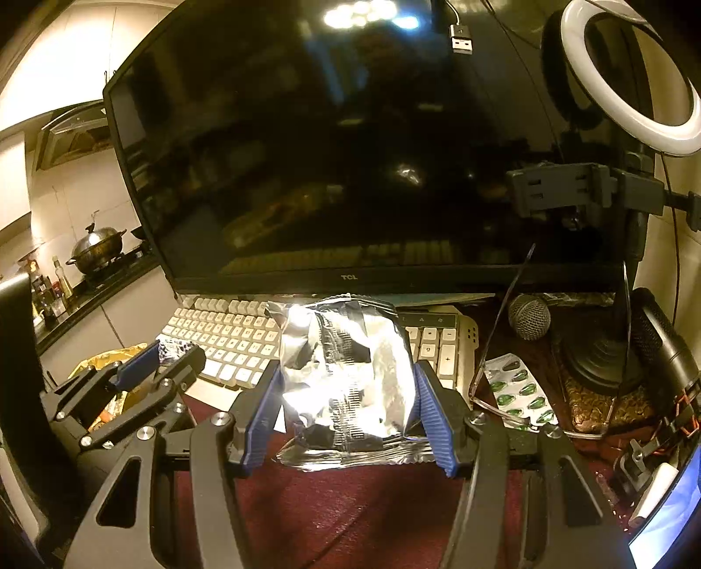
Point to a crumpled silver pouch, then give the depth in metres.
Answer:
(346, 372), 0.107 metres

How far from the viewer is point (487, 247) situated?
241 mm

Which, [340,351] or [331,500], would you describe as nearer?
[340,351]

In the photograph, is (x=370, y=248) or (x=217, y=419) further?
(x=370, y=248)

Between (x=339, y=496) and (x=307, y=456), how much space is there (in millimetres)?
105

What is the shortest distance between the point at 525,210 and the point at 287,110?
0.226m

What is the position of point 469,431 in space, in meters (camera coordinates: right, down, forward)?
(0.037, 0.043, 0.070)

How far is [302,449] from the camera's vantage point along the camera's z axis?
0.318ft

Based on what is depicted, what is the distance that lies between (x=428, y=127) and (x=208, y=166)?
253mm

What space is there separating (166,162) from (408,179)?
1.061 ft

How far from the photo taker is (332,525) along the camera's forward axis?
137 millimetres

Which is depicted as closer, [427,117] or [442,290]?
[427,117]

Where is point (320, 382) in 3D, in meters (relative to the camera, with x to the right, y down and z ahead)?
(-0.012, 0.036, 0.105)

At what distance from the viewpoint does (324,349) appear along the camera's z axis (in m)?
0.112

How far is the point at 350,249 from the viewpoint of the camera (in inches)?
11.34

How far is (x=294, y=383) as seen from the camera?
0.105 m

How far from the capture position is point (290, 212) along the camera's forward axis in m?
0.281

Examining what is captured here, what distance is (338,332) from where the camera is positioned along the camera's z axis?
116 millimetres
